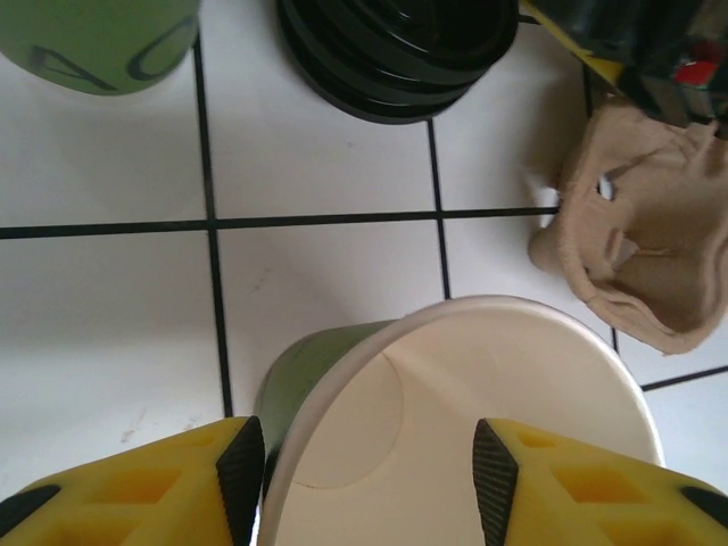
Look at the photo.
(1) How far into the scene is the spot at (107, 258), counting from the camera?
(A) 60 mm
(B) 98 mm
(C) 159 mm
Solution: (C) 159 mm
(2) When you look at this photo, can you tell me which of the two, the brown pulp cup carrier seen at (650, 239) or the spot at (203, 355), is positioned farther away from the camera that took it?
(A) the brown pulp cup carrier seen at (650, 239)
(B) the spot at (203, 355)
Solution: (A) the brown pulp cup carrier seen at (650, 239)
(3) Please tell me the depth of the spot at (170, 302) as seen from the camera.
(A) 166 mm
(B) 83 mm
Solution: (A) 166 mm
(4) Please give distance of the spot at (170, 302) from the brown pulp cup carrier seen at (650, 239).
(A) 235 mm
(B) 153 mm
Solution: (A) 235 mm
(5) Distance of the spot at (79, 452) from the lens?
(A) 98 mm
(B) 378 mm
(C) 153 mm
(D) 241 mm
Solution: (C) 153 mm
